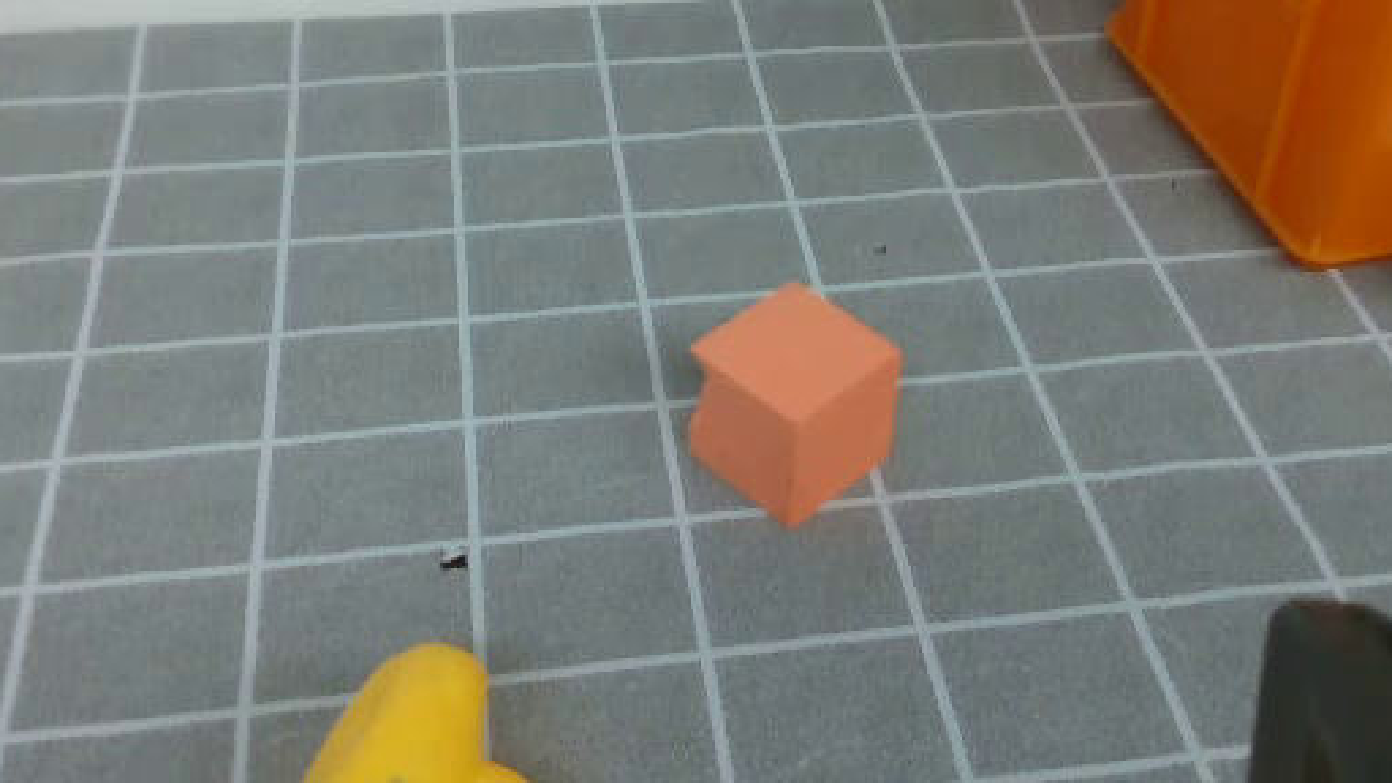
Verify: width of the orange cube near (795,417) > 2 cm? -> Yes
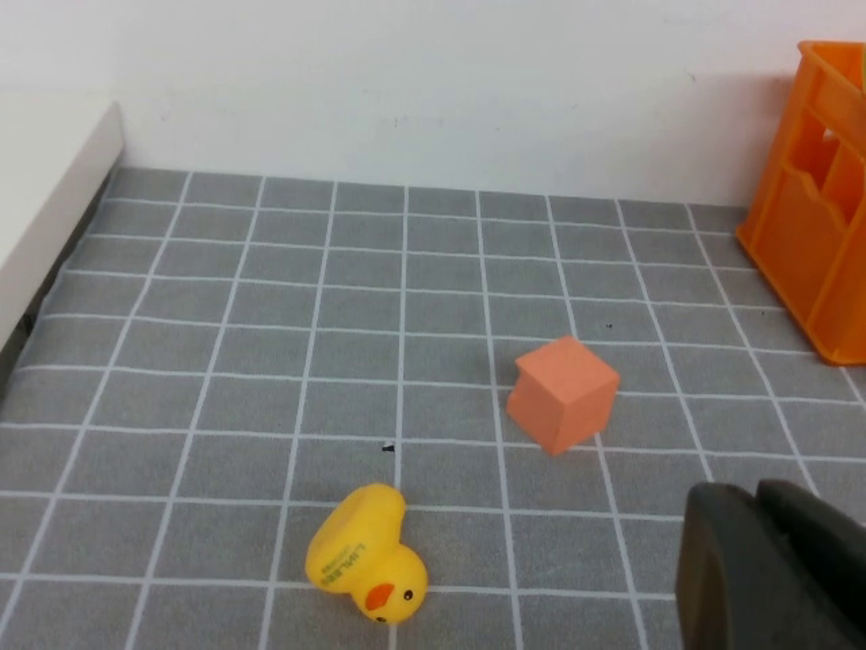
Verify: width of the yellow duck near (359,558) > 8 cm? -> No
